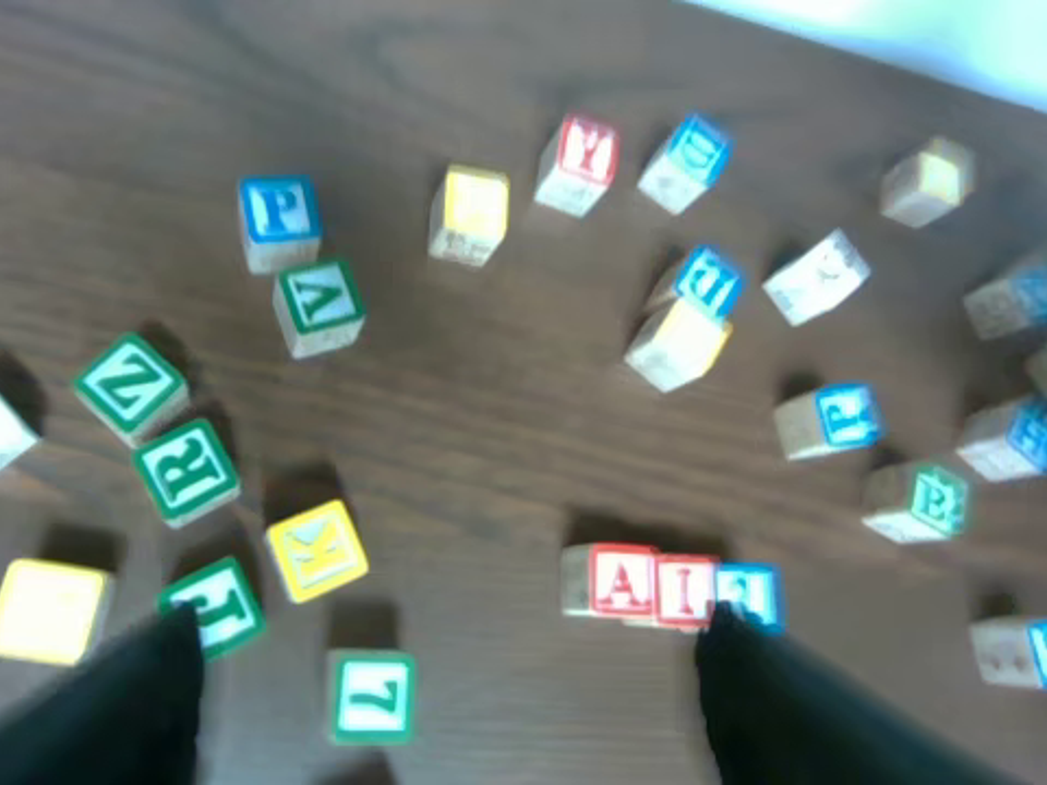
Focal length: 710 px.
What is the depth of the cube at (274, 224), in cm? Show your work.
Real size ≈ 3.1 cm
Edges: (243, 228), (319, 219)
Apparent size = √((319 - 243)² + (228 - 219)²) = 77 px
Distance from the camera = focal length × real size / apparent size = 710 × 3.1 / 77 = 28.6 cm
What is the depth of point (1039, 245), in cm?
47.7
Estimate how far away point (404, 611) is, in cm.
29.8
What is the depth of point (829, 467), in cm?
37.9
